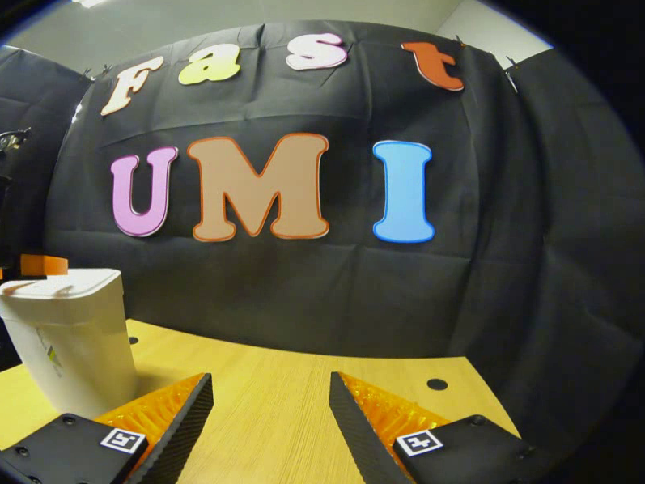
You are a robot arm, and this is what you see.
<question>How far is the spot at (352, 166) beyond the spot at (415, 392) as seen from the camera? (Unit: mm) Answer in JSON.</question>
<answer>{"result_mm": 179}</answer>
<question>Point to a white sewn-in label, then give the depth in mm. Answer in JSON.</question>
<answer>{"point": null, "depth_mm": null}</answer>
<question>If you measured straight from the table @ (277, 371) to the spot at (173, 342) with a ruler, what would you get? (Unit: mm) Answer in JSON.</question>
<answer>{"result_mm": 313}</answer>
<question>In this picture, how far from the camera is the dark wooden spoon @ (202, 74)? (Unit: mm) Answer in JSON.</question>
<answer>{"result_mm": null}</answer>
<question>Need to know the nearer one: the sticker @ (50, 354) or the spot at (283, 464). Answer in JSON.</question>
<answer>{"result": "sticker @ (50, 354)"}</answer>
